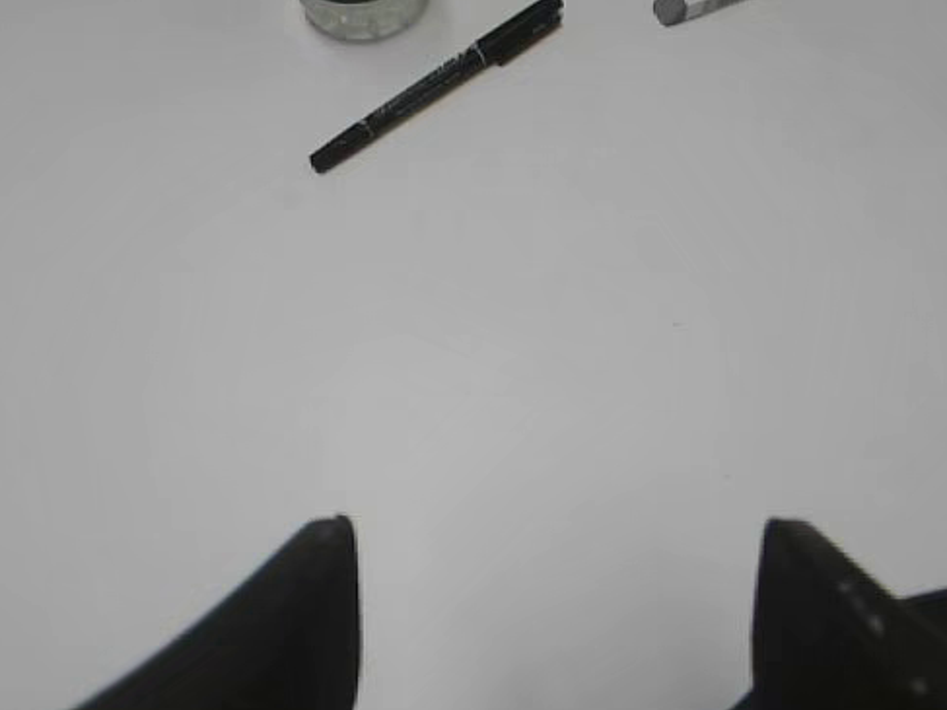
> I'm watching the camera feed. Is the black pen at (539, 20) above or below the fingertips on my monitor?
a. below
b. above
b. above
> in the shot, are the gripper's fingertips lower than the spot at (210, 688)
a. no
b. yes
a. no
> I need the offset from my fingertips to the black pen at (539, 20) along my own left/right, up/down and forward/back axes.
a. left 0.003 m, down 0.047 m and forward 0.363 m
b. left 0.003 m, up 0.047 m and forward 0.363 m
b. left 0.003 m, up 0.047 m and forward 0.363 m
